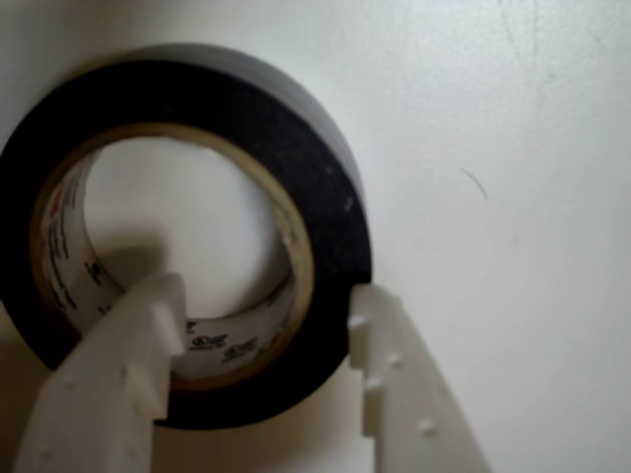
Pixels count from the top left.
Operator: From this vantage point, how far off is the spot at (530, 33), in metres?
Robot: The camera is 0.10 metres from the spot at (530, 33).
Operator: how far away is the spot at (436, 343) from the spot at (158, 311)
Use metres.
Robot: It comes to 0.14 metres.
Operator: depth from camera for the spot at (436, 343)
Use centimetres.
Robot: Roughly 14 centimetres.
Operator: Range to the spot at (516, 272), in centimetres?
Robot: It's 13 centimetres away.
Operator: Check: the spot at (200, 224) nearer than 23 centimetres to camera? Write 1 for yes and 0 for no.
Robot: 1
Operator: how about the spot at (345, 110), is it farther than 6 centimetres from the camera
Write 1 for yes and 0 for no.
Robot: 1
